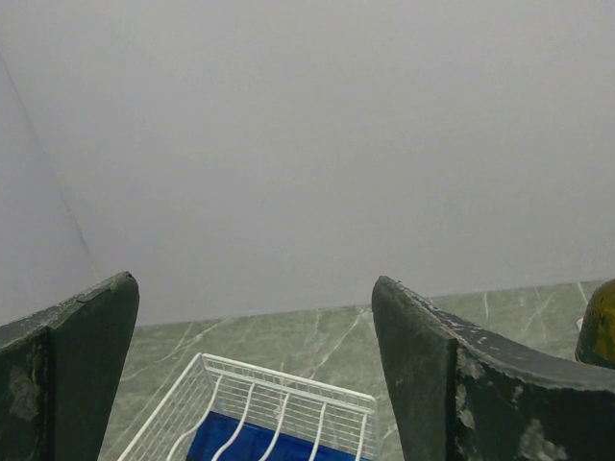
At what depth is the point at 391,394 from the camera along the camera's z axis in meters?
0.129

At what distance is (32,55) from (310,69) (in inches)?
15.04

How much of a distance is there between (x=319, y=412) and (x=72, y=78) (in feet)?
1.768

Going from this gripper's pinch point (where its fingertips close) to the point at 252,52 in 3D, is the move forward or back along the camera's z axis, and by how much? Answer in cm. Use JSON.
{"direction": "forward", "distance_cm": 39.9}

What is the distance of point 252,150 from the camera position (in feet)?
1.997

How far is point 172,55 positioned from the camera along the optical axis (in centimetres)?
54.4

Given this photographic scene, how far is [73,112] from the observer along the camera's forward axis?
0.572m

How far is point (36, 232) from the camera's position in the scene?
0.556 m

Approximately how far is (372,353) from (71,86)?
0.583 m

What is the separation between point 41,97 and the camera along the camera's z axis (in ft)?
1.838

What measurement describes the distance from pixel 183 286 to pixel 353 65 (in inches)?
17.79

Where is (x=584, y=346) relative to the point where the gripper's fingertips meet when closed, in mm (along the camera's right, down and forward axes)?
(291, 96, 281)

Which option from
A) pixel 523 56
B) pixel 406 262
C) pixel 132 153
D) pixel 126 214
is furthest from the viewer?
pixel 406 262

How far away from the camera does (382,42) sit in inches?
21.64

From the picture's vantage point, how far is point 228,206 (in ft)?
2.128

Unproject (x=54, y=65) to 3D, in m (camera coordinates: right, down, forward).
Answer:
(-0.350, -0.228, 0.541)

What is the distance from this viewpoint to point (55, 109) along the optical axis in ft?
1.866

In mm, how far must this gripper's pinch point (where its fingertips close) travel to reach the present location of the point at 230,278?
577

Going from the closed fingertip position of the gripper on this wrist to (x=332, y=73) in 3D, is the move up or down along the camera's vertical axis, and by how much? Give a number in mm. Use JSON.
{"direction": "up", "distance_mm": 230}

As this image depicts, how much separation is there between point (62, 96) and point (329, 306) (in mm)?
535

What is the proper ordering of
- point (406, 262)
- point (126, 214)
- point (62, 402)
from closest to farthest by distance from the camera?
point (62, 402) < point (126, 214) < point (406, 262)

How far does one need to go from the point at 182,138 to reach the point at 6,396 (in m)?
0.568

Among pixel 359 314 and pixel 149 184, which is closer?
pixel 149 184

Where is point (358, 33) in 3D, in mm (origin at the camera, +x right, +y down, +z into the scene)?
(65, -255, 543)

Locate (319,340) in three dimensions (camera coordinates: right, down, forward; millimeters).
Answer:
(18, 176, 668)

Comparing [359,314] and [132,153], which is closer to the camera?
[132,153]

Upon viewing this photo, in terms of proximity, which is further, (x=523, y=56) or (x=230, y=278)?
(x=230, y=278)
